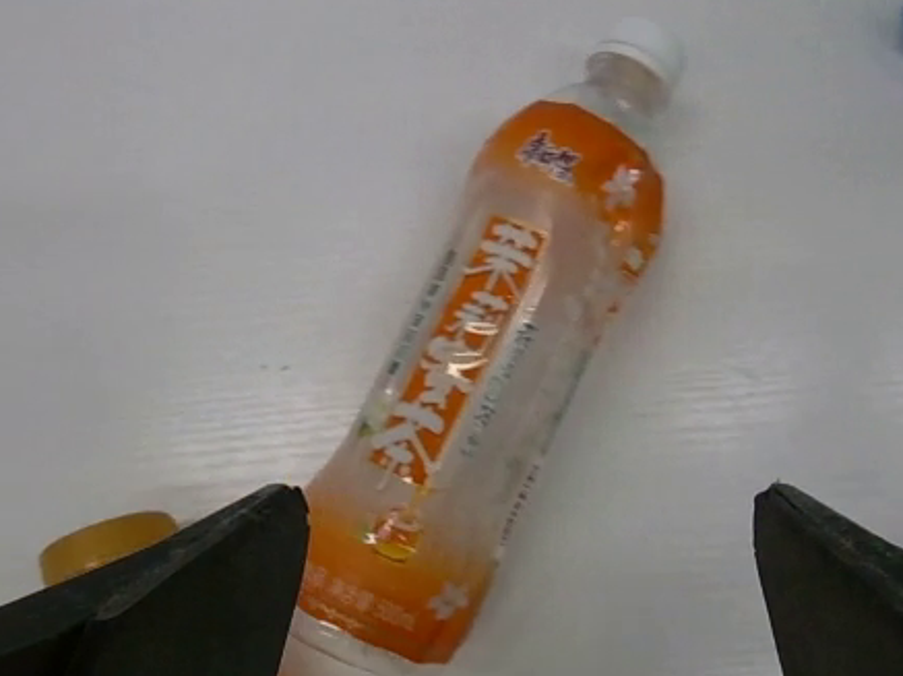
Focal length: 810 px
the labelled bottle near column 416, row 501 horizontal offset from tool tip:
3.4 cm left
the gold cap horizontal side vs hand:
left
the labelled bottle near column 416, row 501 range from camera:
22.3 cm
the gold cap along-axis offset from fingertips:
3.8 cm
